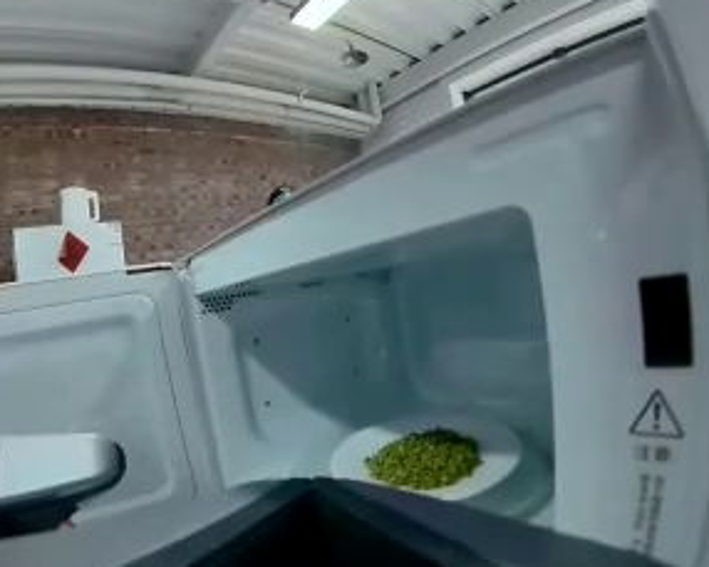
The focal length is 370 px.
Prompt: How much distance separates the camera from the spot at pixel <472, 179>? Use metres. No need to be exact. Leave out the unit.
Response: 0.10

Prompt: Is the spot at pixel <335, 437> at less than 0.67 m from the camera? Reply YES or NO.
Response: YES

